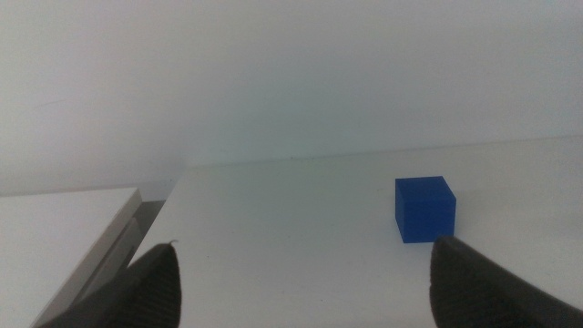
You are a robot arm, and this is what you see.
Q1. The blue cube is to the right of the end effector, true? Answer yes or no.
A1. yes

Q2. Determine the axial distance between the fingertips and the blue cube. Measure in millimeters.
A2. 266

